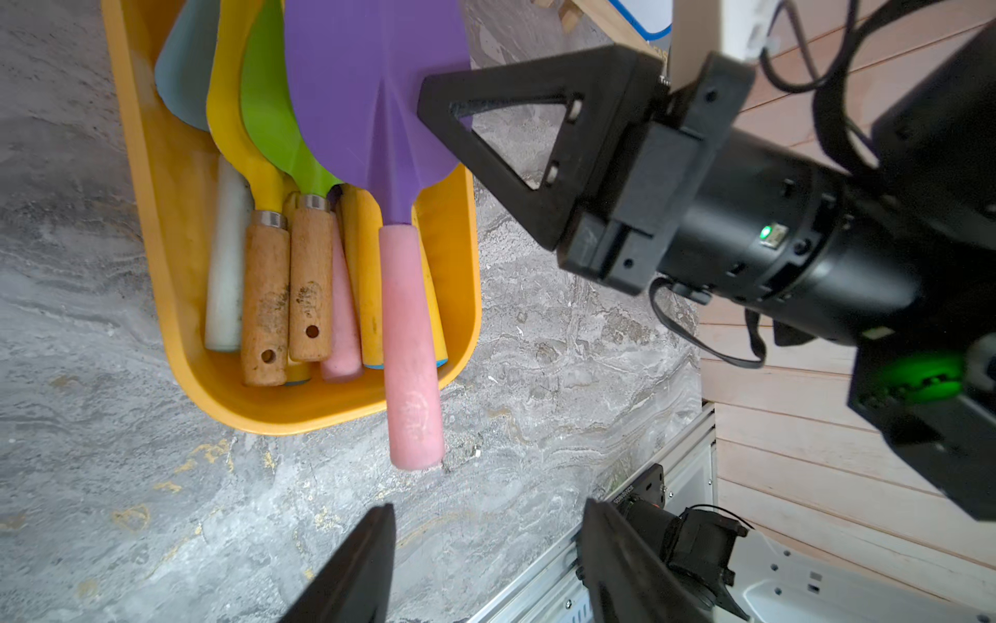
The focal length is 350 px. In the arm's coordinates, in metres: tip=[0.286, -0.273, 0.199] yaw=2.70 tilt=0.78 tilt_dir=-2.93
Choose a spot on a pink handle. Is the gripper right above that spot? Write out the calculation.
Pink handle: pixel (410, 346)
Where the gripper would land: (389, 441)
Gap right in the image ~ 0.007 m
Gap up in the image ~ 0.039 m
Image right, in the arm's axes = (cos(yaw), sin(yaw)) = (cos(2.70), sin(2.70)) = (-0.904, 0.427)
Image up, in the arm's axes = (-sin(yaw), cos(yaw)) = (-0.427, -0.904)
Move = gap right * image right + gap up * image up = 0.007 * (-0.904, 0.427) + 0.039 * (-0.427, -0.904) = (-0.023, -0.032) m
Target = tip + move = (0.286, -0.273) + (-0.023, -0.032) = (0.263, -0.305) m
Distance to move = sqrt((-0.023)**2 + (-0.032)**2) = 0.039 m
Lined up (within 0.02 m)? 0.039 >= 0.02, so no
